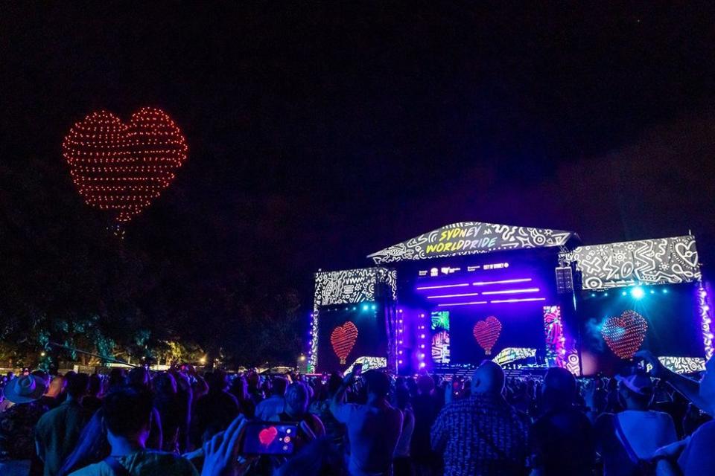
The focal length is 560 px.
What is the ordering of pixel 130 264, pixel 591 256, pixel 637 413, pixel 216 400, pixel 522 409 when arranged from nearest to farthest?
1. pixel 637 413
2. pixel 216 400
3. pixel 522 409
4. pixel 130 264
5. pixel 591 256

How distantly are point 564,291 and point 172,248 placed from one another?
15.1 meters

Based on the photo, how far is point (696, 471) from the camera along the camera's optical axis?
1.99 metres

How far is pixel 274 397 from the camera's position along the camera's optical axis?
4.95m

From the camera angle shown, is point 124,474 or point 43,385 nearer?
point 124,474

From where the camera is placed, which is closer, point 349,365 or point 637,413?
point 637,413

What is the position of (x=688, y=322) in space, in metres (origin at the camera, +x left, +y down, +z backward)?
(-11.80, 3.01, -20.00)

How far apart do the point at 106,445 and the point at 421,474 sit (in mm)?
3849

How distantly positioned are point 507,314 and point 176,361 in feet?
52.2

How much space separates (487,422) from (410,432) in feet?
7.56

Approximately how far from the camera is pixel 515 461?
10.6 ft

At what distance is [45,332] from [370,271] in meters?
14.2

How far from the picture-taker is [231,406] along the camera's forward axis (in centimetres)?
495

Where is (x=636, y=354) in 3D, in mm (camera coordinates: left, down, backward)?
(-1676, 700, -3371)

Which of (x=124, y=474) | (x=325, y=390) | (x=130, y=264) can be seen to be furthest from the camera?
(x=130, y=264)

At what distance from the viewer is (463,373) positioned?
941 inches

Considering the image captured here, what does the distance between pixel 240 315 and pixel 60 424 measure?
22164 millimetres

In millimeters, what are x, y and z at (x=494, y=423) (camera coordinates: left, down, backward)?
(-806, 1089, -3289)

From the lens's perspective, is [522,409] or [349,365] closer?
[522,409]

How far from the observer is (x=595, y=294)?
71.1 feet

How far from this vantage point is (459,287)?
24.8 meters

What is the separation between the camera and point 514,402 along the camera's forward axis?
8.64 m

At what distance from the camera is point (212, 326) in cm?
2464
